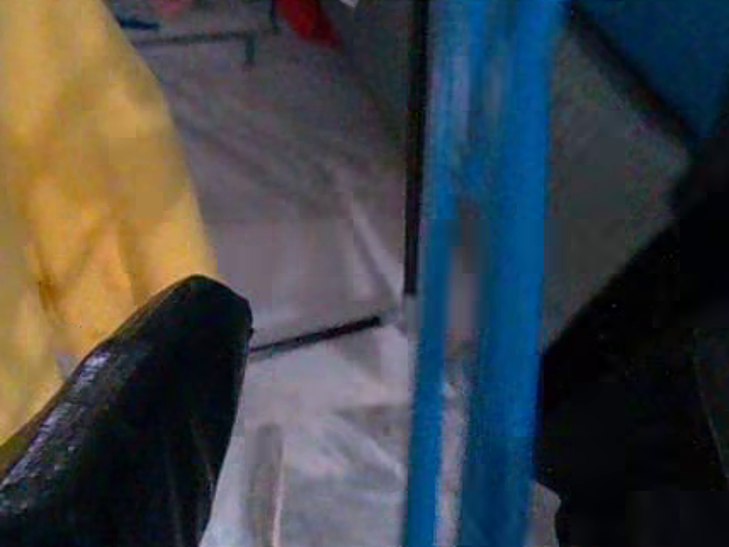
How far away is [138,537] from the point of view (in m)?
0.068

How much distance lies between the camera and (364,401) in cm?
84.9

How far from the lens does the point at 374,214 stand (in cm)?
102.8

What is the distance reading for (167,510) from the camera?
7.2 centimetres

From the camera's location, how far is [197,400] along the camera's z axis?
80mm

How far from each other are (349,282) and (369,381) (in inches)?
5.85

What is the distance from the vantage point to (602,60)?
0.637m

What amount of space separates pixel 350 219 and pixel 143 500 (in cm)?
95.3

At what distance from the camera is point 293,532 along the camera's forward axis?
0.750 meters

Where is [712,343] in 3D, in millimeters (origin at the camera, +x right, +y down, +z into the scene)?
(48, 10, 91)

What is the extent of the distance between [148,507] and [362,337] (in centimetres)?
83.3

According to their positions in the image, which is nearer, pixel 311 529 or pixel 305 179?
pixel 311 529

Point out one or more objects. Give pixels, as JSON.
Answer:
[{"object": "blue hanger", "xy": [486, 303]}]

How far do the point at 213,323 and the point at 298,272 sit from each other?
0.858 metres

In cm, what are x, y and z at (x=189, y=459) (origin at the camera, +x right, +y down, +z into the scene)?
(-1.9, 2.1, 7.7)

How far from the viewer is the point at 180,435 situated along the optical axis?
7.5cm
